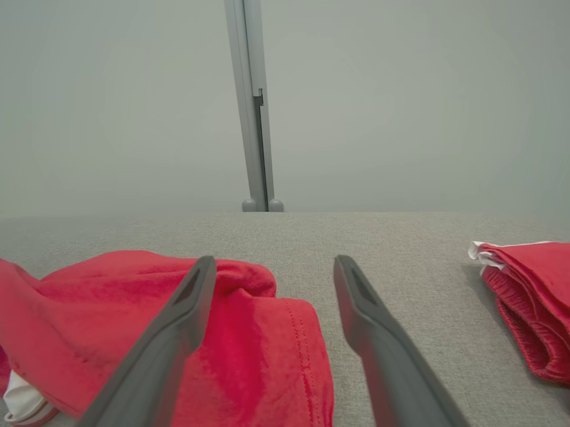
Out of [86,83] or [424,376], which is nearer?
[424,376]

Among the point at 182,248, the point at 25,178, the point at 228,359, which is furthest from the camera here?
the point at 25,178

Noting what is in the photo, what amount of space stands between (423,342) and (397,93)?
551 mm

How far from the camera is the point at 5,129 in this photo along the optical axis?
753mm

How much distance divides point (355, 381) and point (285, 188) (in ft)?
1.970

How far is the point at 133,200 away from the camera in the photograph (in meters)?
0.827

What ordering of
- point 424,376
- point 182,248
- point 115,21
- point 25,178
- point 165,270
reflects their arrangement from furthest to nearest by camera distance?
point 25,178 → point 115,21 → point 182,248 → point 165,270 → point 424,376

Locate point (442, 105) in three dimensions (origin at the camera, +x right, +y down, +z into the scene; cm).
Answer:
(32.2, -22.2, 63.6)

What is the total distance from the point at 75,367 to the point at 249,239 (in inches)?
9.04

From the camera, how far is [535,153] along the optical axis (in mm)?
660

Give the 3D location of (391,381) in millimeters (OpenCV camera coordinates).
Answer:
(23, 37, 62)

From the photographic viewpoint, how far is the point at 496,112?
24.88 inches

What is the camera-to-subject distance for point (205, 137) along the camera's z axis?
719 mm

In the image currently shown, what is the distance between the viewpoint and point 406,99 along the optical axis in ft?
2.094

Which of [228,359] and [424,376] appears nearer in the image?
[424,376]

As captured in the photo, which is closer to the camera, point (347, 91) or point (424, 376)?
point (424, 376)

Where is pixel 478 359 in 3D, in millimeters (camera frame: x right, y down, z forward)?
(141, 106, 210)

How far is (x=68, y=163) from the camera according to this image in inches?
30.93

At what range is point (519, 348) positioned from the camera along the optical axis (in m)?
0.213

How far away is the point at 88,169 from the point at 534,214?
115.4 centimetres

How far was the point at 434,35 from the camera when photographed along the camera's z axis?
580mm

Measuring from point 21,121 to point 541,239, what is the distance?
110.5cm

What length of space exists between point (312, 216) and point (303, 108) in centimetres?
33.2
